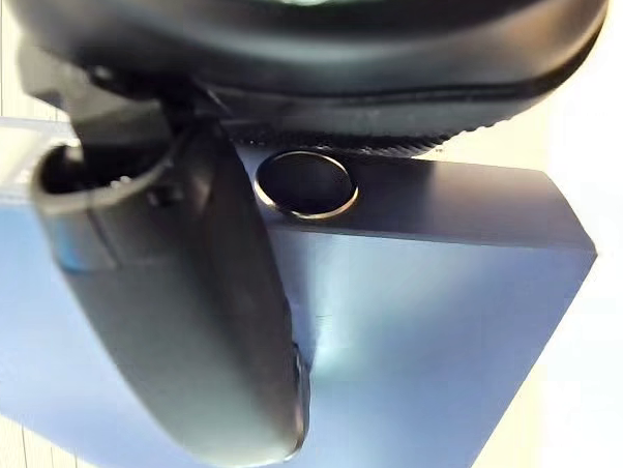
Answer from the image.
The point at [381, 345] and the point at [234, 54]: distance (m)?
Close to 0.092 m.
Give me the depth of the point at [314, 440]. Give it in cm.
It's about 12.7 cm away.
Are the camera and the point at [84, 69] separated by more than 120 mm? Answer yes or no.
No
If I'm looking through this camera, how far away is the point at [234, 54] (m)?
I'd estimate 0.052 m.
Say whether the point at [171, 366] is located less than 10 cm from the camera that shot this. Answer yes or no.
Yes
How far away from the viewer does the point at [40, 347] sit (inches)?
The point at [40, 347] sits about 5.0 in away.
